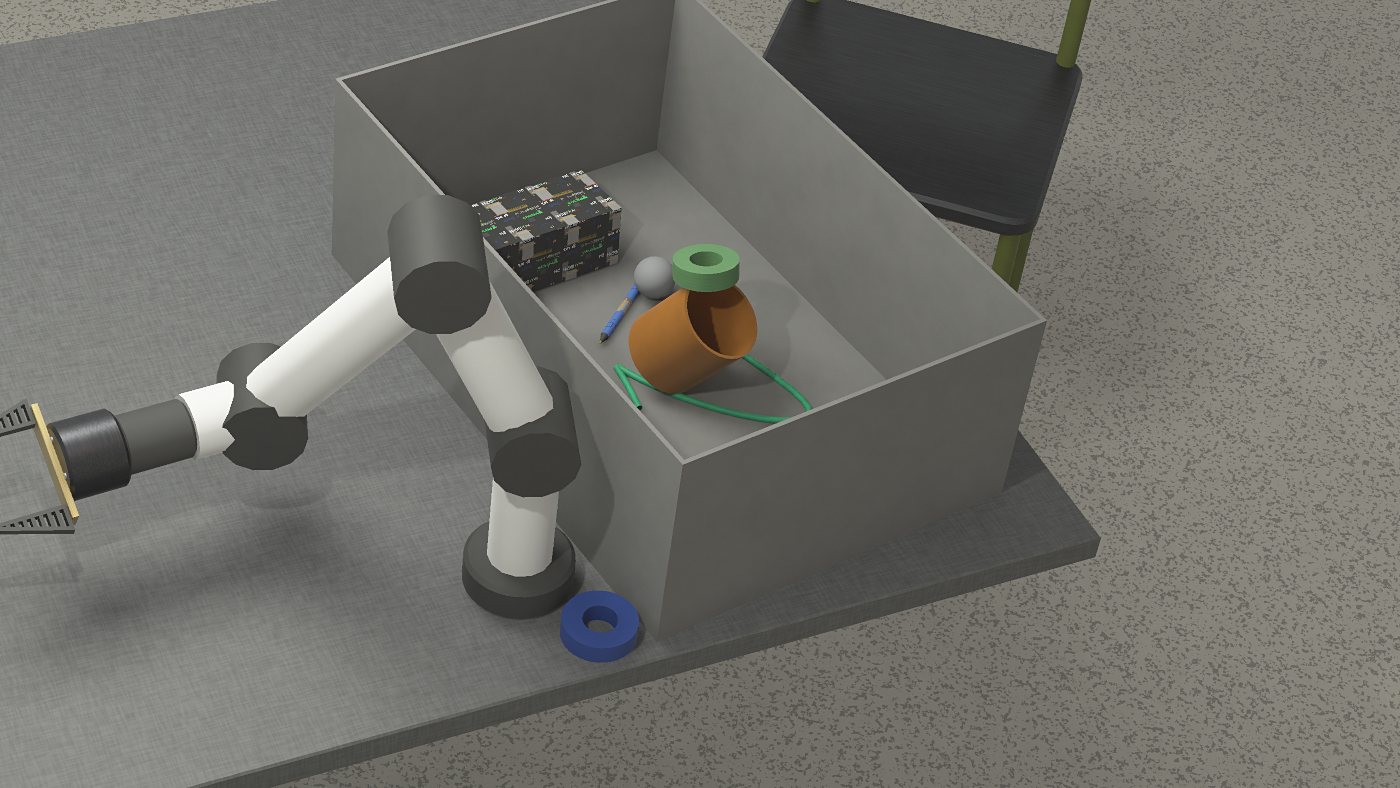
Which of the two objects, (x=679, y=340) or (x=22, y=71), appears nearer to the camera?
(x=679, y=340)

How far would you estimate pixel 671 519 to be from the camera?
2.225 m

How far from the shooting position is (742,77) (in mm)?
2657

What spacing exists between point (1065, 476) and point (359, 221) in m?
1.529

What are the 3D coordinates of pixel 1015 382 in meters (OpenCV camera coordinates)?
(0.290, -0.011, 2.403)

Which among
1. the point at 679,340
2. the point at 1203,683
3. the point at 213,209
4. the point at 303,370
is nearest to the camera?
the point at 303,370

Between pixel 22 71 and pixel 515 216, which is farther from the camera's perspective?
pixel 22 71

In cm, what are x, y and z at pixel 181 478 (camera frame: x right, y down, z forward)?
(-47.7, 7.8, 240.8)

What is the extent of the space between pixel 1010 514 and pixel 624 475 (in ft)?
1.399

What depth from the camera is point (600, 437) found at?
2288 millimetres

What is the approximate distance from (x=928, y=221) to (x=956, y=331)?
10.9 cm

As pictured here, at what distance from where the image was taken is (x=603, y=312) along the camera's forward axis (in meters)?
2.641

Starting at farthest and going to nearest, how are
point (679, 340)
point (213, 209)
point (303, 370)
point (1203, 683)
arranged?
point (1203, 683), point (213, 209), point (679, 340), point (303, 370)

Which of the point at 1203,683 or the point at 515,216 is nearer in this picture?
the point at 515,216

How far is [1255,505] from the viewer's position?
3804 millimetres

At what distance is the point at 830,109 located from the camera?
3623 millimetres

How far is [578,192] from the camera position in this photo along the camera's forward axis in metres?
2.664

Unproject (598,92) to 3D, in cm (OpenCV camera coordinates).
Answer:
(-10.6, -31.5, 273.8)

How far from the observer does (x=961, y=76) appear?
3717 mm

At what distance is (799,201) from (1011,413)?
0.352 m

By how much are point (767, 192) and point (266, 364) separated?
0.650m

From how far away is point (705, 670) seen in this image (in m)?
3.451

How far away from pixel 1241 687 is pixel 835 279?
1196mm
